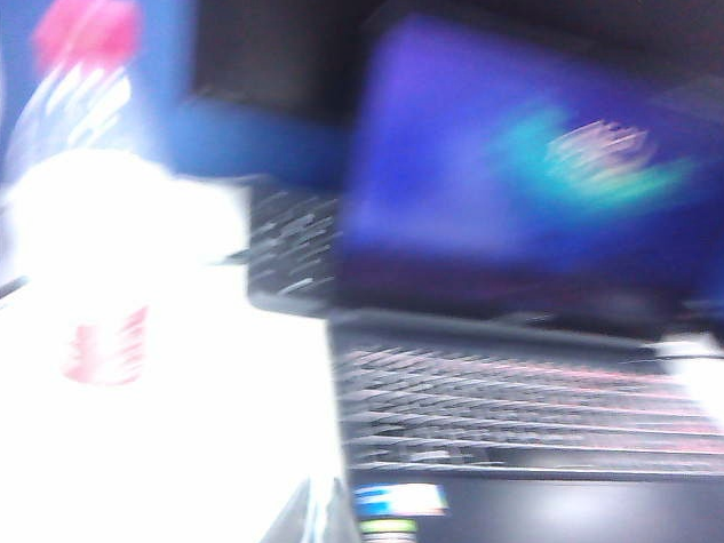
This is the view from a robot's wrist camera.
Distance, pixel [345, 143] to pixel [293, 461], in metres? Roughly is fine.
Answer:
approx 0.39 metres
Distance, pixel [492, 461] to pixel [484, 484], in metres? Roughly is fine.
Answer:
approx 0.02 metres
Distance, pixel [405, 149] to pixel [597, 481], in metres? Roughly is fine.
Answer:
approx 0.26 metres
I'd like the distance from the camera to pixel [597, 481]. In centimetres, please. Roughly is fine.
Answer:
Around 34 centimetres.
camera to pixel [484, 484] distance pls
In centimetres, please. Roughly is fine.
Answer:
I'd say 32 centimetres.
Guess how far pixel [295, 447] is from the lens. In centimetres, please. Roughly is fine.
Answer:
Close to 32 centimetres.
